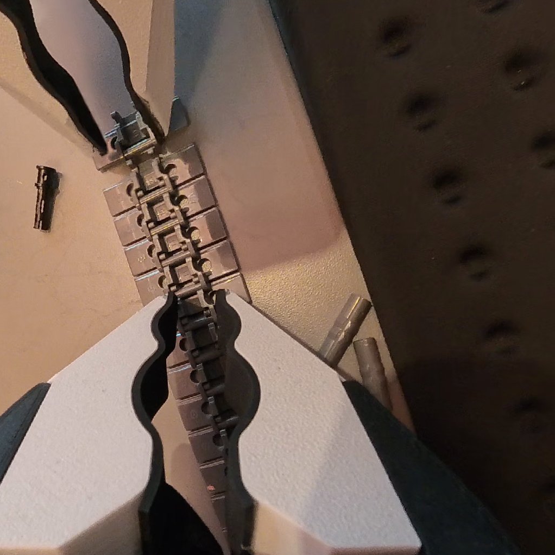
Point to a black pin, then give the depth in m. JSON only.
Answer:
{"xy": [44, 197], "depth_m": 0.162}

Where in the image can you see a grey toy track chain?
[174, 228]

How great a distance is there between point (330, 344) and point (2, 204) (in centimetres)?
14.2

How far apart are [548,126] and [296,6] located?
0.08m

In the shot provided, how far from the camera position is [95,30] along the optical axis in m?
0.17

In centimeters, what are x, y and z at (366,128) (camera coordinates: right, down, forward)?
(2.2, -4.0, 14.0)

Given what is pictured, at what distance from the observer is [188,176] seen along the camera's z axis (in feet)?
0.53

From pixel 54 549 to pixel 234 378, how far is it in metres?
0.06

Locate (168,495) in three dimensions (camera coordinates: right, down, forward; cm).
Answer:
(-4.2, 8.3, 14.9)

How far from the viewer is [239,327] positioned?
0.375 feet

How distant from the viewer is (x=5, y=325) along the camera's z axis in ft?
0.54

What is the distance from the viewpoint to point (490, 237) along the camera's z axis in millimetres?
132

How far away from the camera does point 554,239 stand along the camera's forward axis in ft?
0.43

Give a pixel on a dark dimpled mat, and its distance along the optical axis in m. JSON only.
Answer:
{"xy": [523, 217], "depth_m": 0.131}

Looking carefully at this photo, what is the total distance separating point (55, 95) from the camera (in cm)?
12.6

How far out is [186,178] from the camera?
160mm
